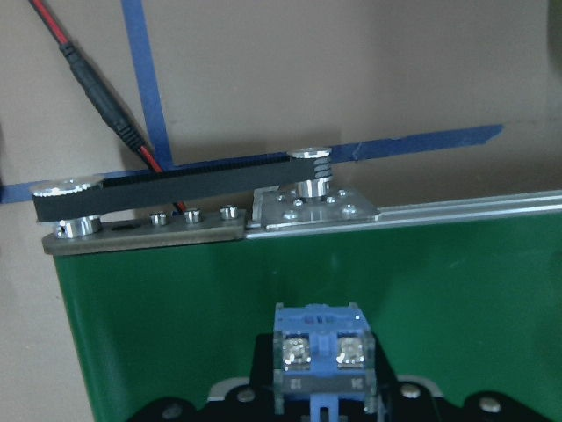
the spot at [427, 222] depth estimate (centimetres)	16.3
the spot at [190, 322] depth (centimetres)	16.9
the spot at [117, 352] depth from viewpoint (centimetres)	17.1
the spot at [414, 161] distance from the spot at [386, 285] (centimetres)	8.8
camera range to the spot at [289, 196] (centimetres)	19.0
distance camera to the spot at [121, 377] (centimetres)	17.4
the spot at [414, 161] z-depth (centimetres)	22.7
